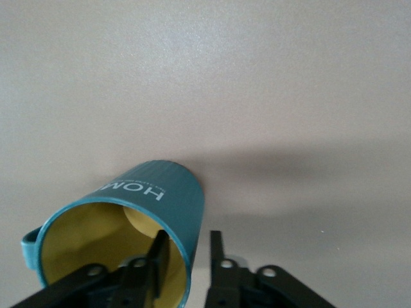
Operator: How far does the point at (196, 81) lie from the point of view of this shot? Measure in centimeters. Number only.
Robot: 19.8
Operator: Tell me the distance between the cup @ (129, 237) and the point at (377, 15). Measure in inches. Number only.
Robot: 10.0
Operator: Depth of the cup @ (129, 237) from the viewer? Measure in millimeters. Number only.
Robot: 205
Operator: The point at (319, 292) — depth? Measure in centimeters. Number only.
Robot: 22.3
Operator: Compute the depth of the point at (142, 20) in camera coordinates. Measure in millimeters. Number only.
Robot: 192
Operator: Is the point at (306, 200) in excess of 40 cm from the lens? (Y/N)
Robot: N.
